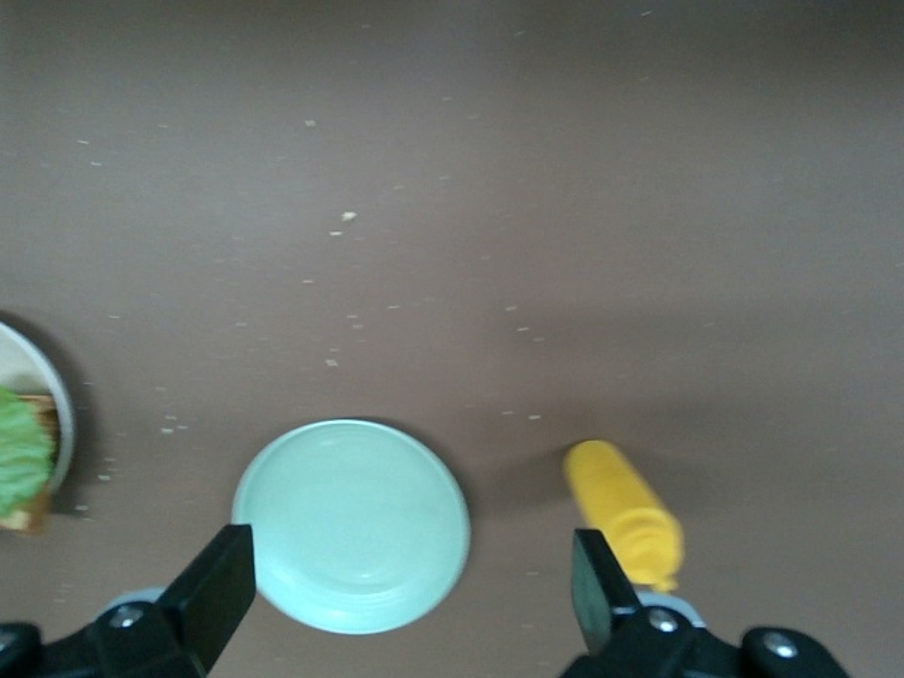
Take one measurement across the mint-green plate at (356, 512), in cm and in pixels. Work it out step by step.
Real span ≈ 19.6 cm
Edge pixels: (317, 423), (392, 627)
Apparent span = √((392 − 317)² + (627 − 423)²) = 217 px
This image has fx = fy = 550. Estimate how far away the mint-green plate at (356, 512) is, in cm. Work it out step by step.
Distance = focal length × real span ÷ apparent span = 550 × 19.6 ÷ 217 = 49.7 cm
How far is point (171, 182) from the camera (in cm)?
44.6
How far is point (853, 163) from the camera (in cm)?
42.8
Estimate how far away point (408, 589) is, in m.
0.489
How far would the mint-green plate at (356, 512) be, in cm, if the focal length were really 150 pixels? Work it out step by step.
Distance = focal length × real span ÷ apparent span = 150 × 19.6 ÷ 217 = 13.5 cm
